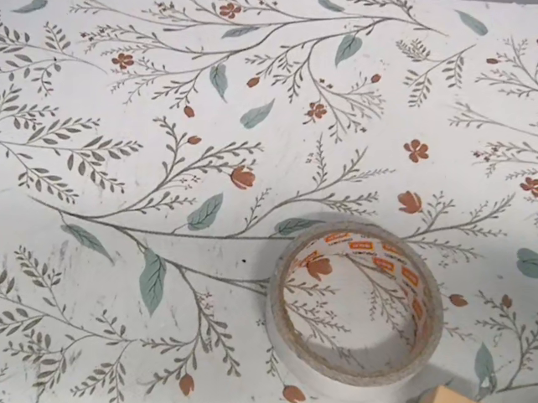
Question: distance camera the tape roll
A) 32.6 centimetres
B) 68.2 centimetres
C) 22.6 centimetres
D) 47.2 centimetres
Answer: A)

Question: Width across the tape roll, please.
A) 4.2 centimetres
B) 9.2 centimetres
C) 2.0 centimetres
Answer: B)

